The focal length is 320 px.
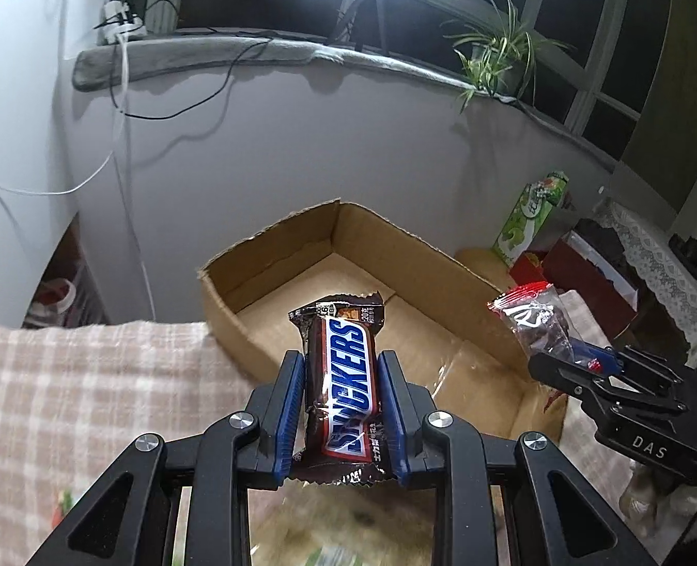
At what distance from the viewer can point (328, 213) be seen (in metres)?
0.298

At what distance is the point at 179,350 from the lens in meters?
0.215

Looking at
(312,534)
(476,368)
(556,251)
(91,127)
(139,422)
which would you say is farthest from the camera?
(556,251)

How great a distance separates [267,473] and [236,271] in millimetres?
186

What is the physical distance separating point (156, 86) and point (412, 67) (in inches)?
18.26

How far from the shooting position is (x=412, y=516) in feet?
0.476

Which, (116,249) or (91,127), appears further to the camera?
(116,249)

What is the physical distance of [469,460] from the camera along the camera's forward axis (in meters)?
0.062

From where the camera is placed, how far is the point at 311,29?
0.967 meters

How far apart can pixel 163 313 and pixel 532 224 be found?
3.421ft

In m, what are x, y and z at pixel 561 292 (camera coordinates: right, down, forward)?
(0.580, 0.028, 0.722)

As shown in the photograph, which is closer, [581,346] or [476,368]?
[581,346]

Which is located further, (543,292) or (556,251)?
(556,251)

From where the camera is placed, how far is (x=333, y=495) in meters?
0.144

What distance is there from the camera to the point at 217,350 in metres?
0.225

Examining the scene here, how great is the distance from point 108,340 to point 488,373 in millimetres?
325

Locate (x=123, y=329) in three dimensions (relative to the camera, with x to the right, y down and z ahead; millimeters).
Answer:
(-183, 39, 209)

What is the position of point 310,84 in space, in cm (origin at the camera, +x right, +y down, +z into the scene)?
(-6.5, -34.6, 47.5)

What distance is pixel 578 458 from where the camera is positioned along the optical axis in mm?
211

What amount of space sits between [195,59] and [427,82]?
429 millimetres

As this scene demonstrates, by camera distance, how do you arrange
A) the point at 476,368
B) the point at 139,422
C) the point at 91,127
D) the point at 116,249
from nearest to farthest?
the point at 139,422 → the point at 476,368 → the point at 91,127 → the point at 116,249

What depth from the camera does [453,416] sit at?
0.080 metres

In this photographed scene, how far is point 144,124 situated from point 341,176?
0.403 meters
